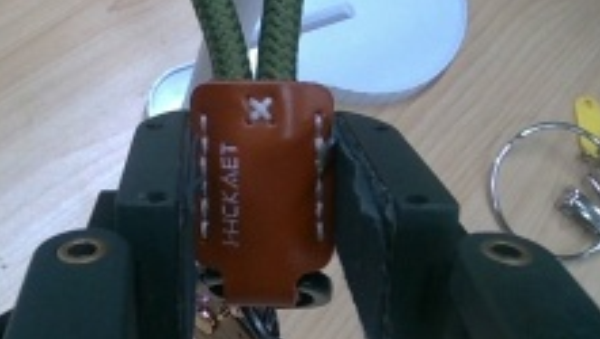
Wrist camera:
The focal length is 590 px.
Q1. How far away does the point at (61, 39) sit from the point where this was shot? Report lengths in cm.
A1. 32.4 centimetres

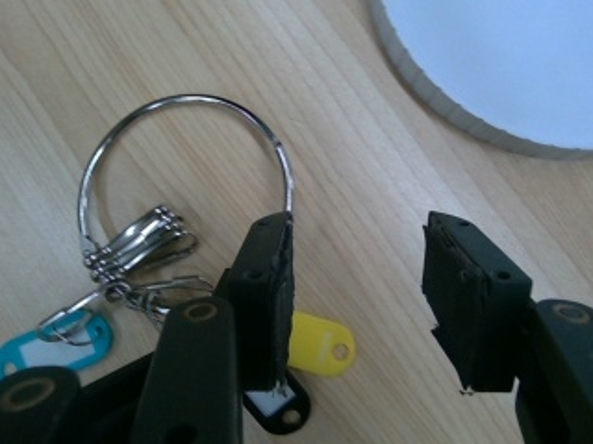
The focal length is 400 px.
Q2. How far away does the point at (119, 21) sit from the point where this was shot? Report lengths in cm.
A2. 17.6 centimetres

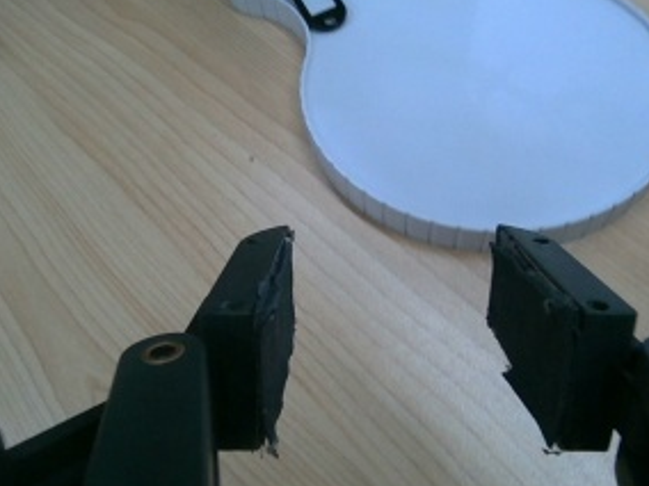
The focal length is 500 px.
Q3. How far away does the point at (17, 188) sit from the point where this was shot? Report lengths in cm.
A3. 24.3 centimetres

